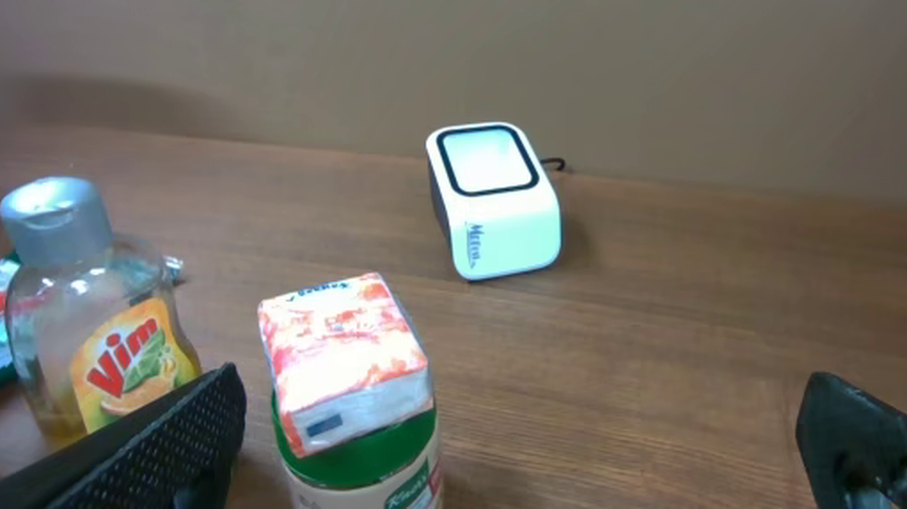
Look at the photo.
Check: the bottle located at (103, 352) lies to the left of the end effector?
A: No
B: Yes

B: Yes

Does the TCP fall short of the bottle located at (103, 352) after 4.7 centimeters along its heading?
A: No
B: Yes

B: Yes

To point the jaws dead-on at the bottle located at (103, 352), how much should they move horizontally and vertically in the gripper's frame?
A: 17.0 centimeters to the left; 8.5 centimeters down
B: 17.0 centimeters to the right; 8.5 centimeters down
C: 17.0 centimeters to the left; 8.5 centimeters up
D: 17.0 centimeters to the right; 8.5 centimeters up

A: 17.0 centimeters to the left; 8.5 centimeters down

